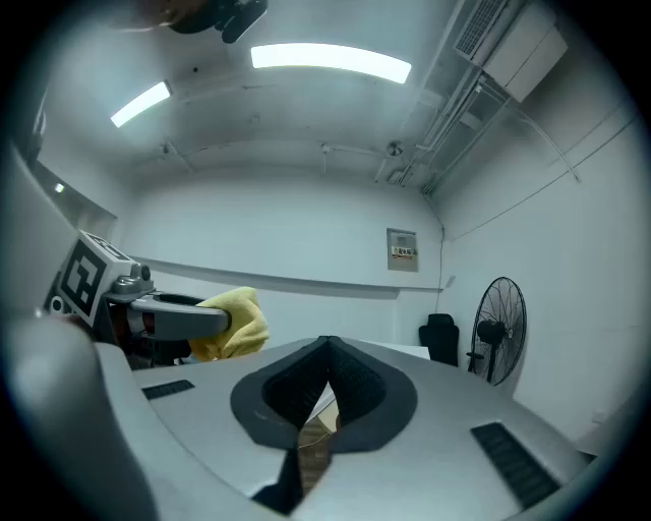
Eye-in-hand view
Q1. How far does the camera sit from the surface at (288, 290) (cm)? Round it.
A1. about 171 cm

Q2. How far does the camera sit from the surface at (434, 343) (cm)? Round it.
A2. about 144 cm

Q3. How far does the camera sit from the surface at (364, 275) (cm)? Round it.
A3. about 170 cm

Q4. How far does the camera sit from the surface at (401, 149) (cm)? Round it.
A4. about 136 cm

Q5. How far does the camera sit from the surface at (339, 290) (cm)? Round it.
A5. about 176 cm

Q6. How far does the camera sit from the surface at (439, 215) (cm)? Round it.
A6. about 198 cm

